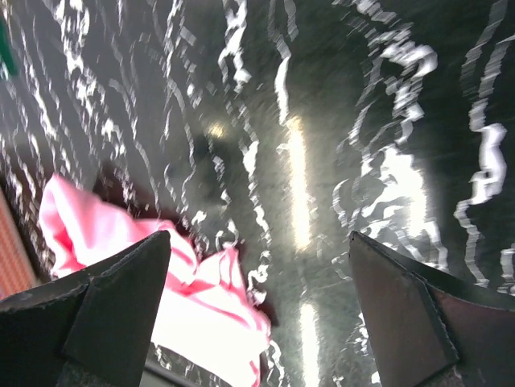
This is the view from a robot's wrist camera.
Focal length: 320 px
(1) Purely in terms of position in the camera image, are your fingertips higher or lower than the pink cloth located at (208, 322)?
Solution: higher
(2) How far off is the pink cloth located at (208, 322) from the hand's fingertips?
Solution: roughly 26.1 cm
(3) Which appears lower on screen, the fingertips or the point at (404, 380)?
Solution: the point at (404, 380)
